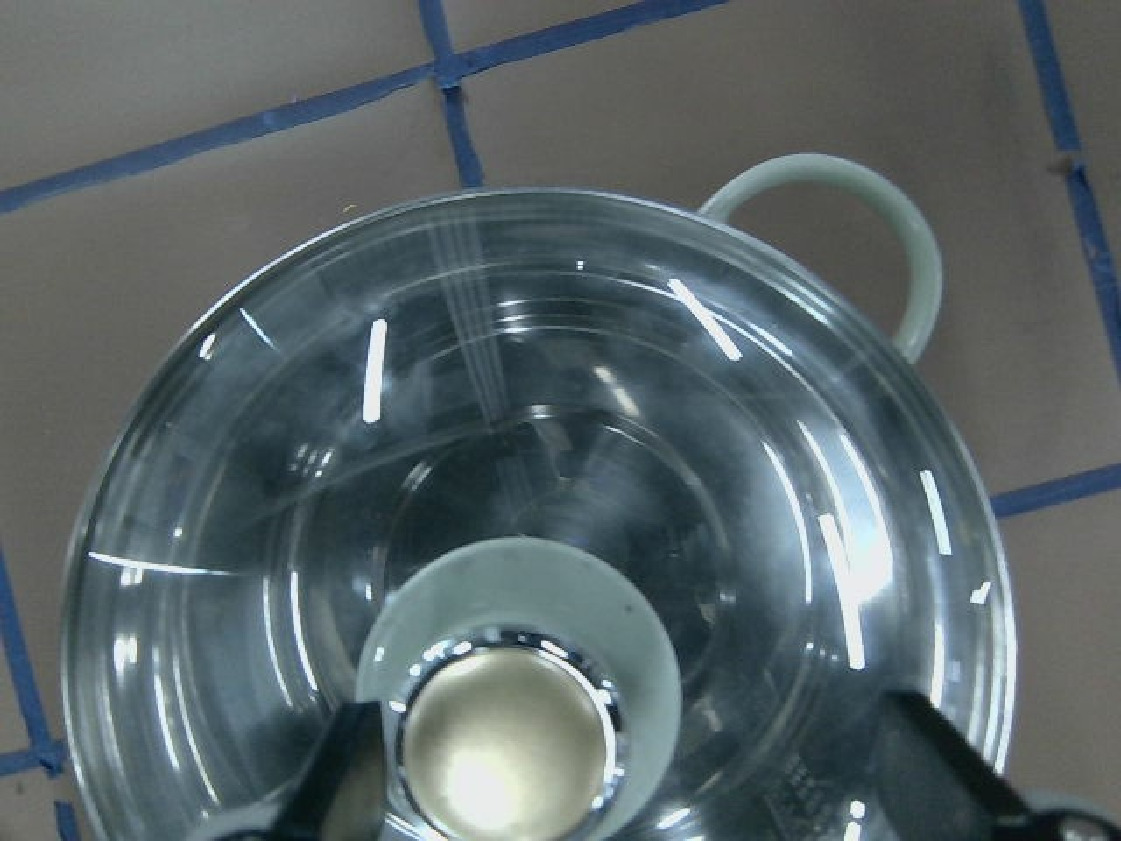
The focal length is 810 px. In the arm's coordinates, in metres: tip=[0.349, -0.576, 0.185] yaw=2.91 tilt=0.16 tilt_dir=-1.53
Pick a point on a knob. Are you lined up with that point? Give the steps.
Knob: pixel (508, 738)
Where the gripper would land: (625, 719)
Error right in the image ≈ -0.022 m
Error up in the image ≈ 0.001 m
Image right, in the arm's axes = (cos(yaw), sin(yaw)) = (cos(2.91), sin(2.91)) = (-0.973, 0.230)
Image up, in the arm's axes = (-sin(yaw), cos(yaw)) = (-0.230, -0.973)
Move = error right × image right + error up × image up = -0.022 × (-0.973, 0.230) + 0.001 × (-0.230, -0.973) = (0.021, -0.006) m
New position = tip + move = (0.349, -0.576) + (0.021, -0.006) = (0.370, -0.582) m
Distance to move = √(0.021² + (-0.006)²) = 0.022 m
Lined up (within 0.02 m)? 0.022 ≥ 0.02, so no
